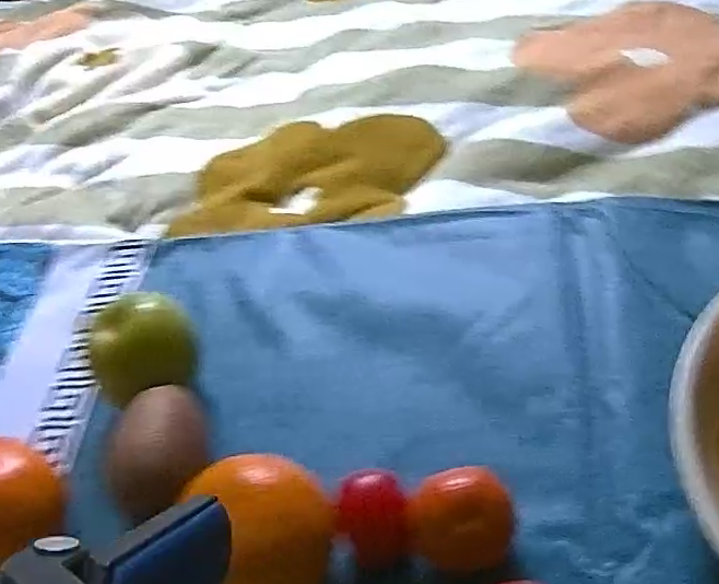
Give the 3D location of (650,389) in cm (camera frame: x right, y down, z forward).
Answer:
(11.9, 4.0, 31.7)

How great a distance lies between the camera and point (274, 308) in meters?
0.398

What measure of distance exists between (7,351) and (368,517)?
9.61 inches

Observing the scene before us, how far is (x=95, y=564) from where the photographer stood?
107mm

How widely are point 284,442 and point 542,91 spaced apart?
603 millimetres

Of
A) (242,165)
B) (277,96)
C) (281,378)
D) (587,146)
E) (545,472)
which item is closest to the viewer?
(545,472)

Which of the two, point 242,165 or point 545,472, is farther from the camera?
point 242,165

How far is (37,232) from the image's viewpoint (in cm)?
86.5

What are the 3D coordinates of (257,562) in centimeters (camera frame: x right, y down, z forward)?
(-3.5, 8.8, 25.7)

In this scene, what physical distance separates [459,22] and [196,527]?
93.0 centimetres

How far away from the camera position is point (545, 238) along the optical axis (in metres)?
0.395

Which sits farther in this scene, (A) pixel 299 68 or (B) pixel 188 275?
(A) pixel 299 68

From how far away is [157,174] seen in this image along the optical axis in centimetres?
87.7

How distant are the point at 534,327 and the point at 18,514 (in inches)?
9.17

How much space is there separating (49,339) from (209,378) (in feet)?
0.350

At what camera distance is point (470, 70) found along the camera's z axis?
0.873 m

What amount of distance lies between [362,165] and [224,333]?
0.432 m

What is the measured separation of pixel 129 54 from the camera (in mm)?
1078

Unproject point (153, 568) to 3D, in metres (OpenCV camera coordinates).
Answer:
(-0.033, 0.042, 0.118)

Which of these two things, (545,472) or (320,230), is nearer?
(545,472)

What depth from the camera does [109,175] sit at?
0.905m

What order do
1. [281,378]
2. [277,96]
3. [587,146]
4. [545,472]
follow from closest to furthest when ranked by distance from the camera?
1. [545,472]
2. [281,378]
3. [587,146]
4. [277,96]

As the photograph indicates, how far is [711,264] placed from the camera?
361 millimetres
